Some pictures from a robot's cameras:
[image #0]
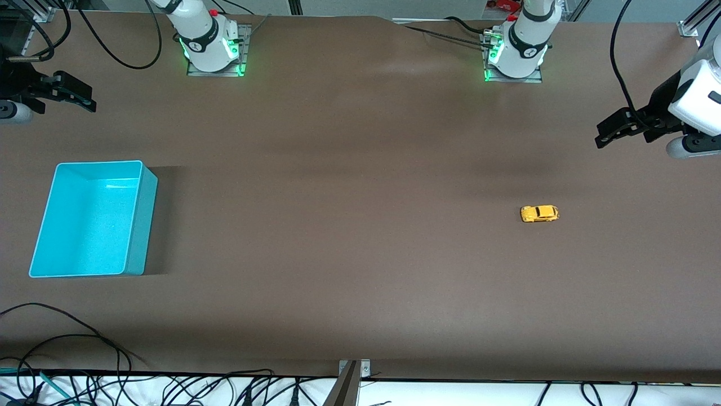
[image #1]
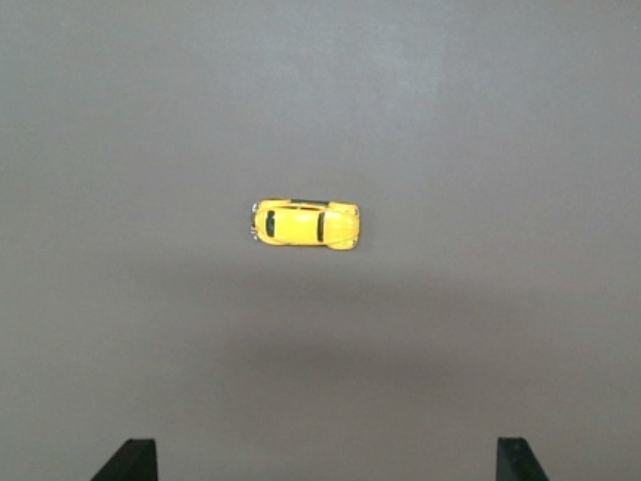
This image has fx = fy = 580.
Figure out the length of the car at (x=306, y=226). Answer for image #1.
~11 centimetres

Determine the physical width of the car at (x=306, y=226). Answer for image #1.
~4 centimetres

